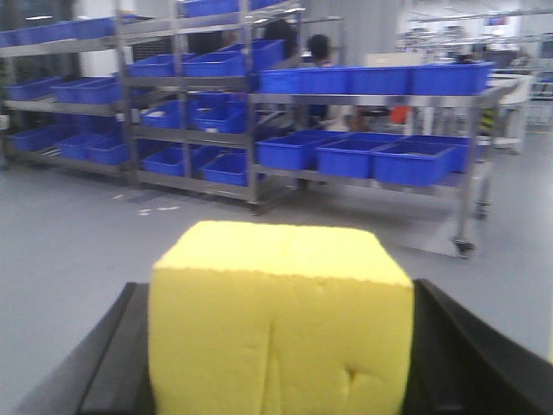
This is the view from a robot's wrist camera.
Need depth of the yellow foam block at pixel [281, 312] from the camera.
The camera is 0.081m from the yellow foam block at pixel [281, 312].
Compute the norm of the vector from pixel [257, 294] to pixel [407, 360].
Roughly 0.034m.
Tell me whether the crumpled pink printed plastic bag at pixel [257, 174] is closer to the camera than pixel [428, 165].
I'd need a view that shows the crumpled pink printed plastic bag, and this one doesn't.
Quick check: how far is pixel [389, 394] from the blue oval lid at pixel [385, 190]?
I don't see a blue oval lid.
